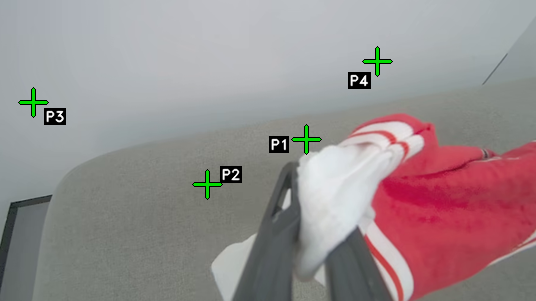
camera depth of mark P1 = 49.0 cm
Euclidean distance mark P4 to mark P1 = 24.7 cm
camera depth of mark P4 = 57.5 cm
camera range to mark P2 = 46.0 cm
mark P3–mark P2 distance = 32.7 cm
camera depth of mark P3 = 51.8 cm
